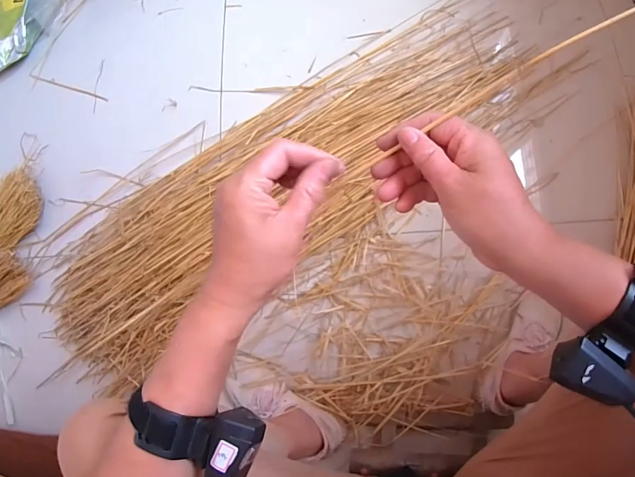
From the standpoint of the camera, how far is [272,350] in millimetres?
698

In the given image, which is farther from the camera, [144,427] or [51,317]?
[51,317]

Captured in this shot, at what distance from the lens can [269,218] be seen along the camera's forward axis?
0.285 metres

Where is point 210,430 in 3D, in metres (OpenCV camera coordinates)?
(-0.076, 0.133, 0.276)

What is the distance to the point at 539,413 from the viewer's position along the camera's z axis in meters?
0.375

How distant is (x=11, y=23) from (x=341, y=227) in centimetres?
96.7

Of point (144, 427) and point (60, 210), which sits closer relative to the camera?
point (144, 427)

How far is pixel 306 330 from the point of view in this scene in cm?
69.6

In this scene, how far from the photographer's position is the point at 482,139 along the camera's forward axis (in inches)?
10.49

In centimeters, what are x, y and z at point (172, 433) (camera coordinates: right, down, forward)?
(-10.1, 13.3, 26.7)

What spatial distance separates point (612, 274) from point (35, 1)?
46.78 inches

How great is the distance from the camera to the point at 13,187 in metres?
0.744

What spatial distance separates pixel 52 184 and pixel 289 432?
2.289ft

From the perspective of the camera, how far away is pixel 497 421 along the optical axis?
615 mm

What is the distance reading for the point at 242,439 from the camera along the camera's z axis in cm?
27.2

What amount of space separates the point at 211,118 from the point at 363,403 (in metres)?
0.559

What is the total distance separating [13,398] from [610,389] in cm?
108.5

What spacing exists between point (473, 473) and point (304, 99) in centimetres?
63.0

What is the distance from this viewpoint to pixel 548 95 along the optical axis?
26.88 inches

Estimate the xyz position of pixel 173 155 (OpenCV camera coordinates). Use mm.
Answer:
(-265, -151, 760)
